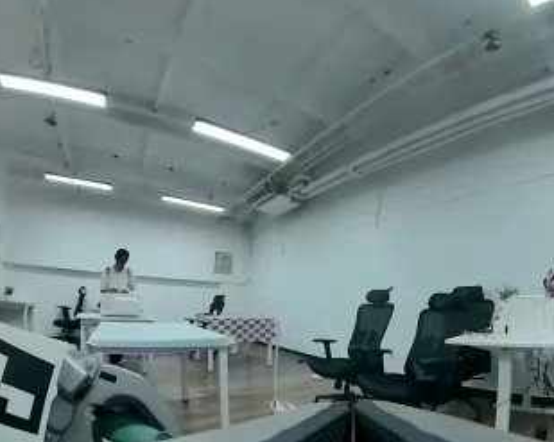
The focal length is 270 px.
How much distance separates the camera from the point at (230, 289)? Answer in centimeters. 618.3 cm
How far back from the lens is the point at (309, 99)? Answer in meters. 3.555 m
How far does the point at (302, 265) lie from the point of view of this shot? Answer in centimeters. 476.7 cm
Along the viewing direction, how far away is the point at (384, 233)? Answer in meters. 3.310 m
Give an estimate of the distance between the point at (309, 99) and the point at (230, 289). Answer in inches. 170.9 in
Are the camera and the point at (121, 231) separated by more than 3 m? yes
